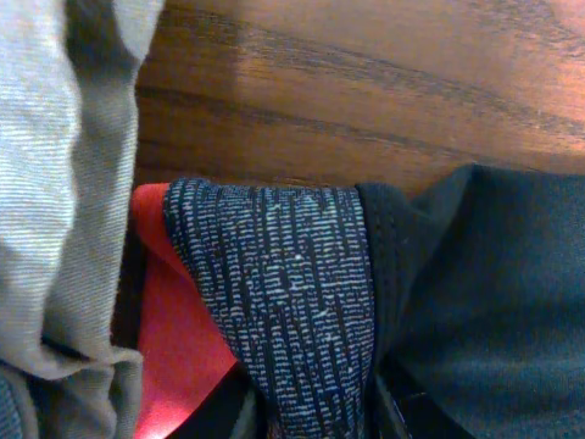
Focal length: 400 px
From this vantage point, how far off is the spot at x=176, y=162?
Roughly 9.8 centimetres

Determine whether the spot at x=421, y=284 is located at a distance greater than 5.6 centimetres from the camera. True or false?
True

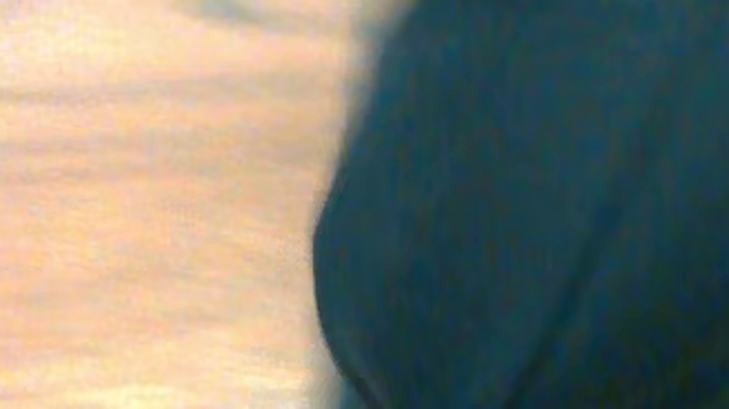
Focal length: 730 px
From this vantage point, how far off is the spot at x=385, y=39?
Roughly 26.2 centimetres

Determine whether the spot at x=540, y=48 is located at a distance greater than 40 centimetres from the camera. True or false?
False

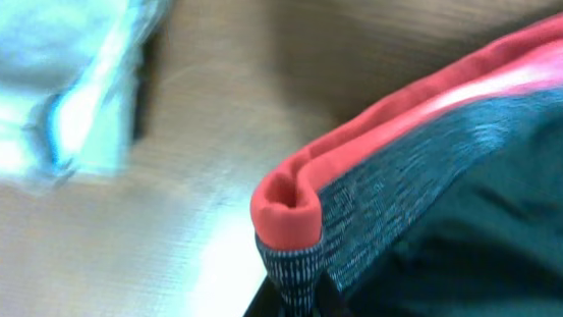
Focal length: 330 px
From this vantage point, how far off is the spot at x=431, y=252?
Roughly 23.0 centimetres

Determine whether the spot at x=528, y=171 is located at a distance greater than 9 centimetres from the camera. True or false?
True

